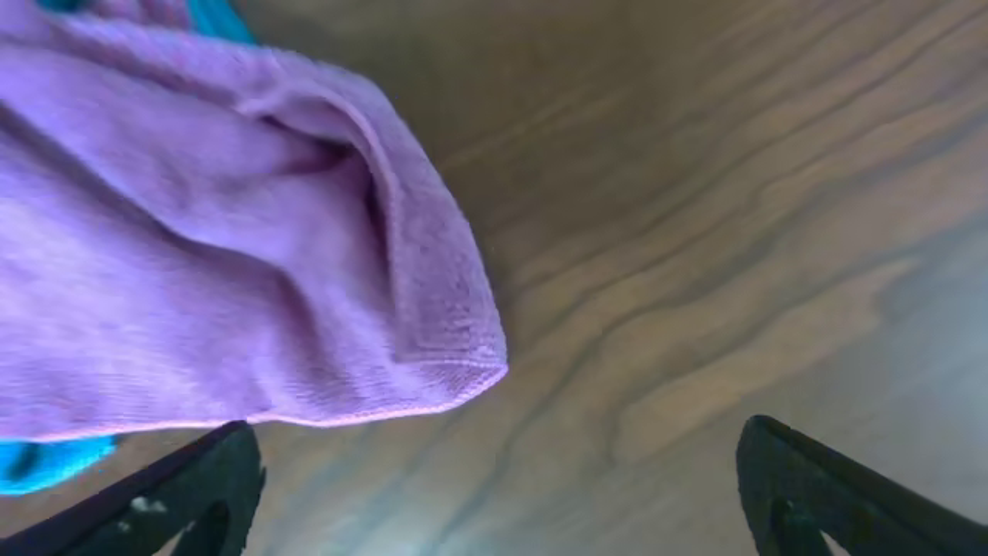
### How far should the end effector advance along its axis to be level with the soft lilac cloth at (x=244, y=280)?
(A) 0.053 m
(B) 0.090 m
(B) 0.090 m

### gripper has to go left to reach the soft lilac cloth?
(A) No
(B) Yes
(B) Yes

